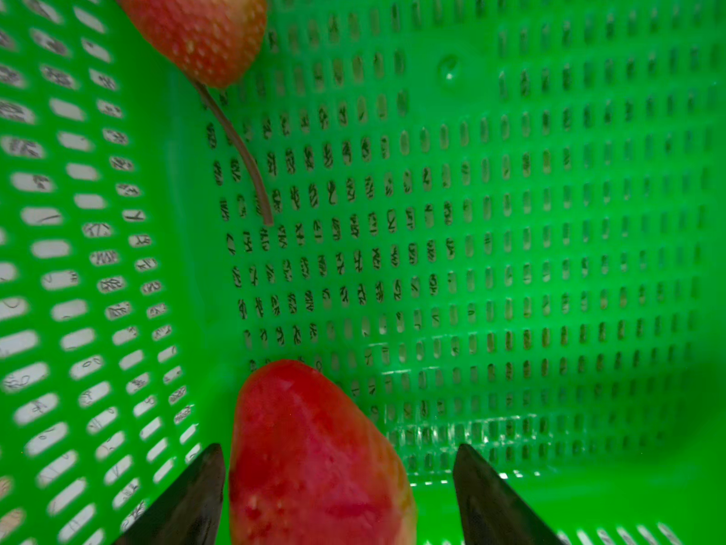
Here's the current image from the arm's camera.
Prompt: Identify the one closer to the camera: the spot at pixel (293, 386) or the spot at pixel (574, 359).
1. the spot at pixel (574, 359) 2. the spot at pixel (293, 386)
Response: 2. the spot at pixel (293, 386)

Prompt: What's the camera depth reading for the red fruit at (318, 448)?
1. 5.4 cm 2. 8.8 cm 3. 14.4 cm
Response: 2. 8.8 cm

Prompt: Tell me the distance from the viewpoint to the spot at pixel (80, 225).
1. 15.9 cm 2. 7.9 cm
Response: 2. 7.9 cm

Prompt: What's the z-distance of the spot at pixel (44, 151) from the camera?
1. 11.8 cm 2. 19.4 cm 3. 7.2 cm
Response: 3. 7.2 cm

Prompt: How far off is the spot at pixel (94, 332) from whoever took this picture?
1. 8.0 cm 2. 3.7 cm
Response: 1. 8.0 cm

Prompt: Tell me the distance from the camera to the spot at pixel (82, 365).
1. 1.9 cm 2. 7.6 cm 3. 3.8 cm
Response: 2. 7.6 cm

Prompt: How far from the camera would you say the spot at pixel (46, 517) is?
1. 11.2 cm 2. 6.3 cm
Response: 2. 6.3 cm

